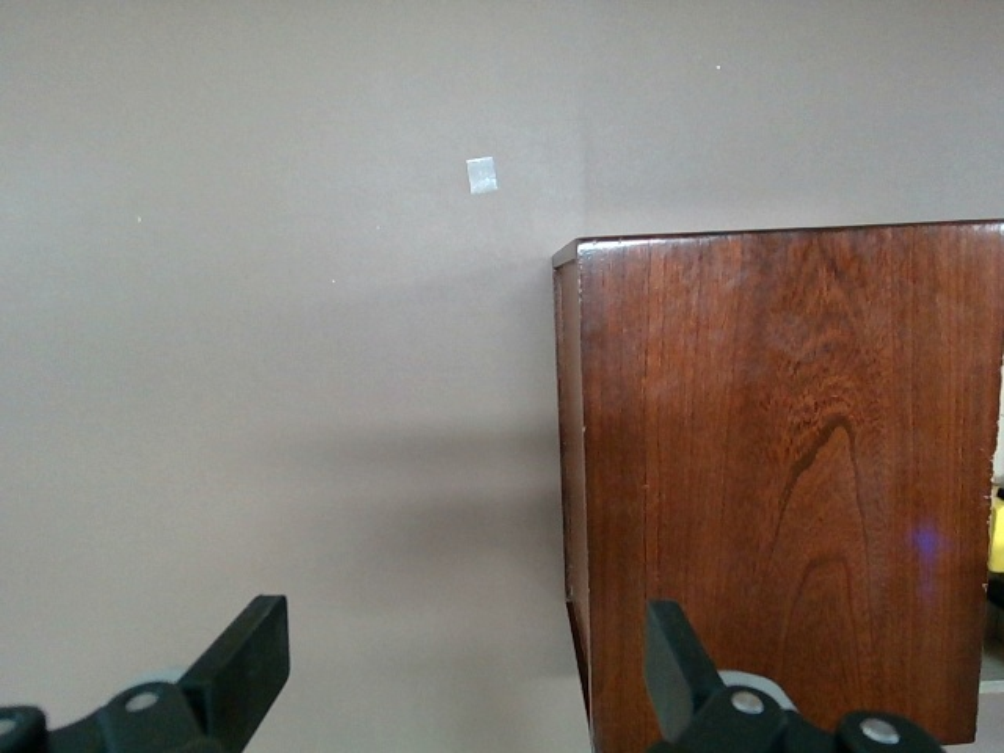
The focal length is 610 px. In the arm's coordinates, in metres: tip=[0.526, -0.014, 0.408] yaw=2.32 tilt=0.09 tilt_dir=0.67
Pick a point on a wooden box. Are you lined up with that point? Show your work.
Wooden box: pixel (778, 392)
Going straight down, the gripper lands at: (499, 372)
Offset right in the picture ≈ 0.172 m
Offset up in the picture ≈ 0.018 m, ignoring height (the point only appears below the landing spot because of the viewpoint)
Picture right, in the arm's axes = (cos(yaw), sin(yaw)) = (cos(2.32), sin(2.32)) = (-0.681, 0.732)
Picture up, in the arm's axes = (-sin(yaw), cos(yaw)) = (-0.732, -0.681)
Move = offset right × picture right + offset up × picture up = 0.172 × (-0.681, 0.732) + 0.018 × (-0.732, -0.681) = (-0.130, 0.114) m
Target = tip + move = (0.526, -0.014) + (-0.130, 0.114) = (0.396, 0.100) m
Distance to move = √((-0.130)² + 0.114²) = 0.173 m
Lined up (within 0.02 m)? 0.173 ≥ 0.02, so no
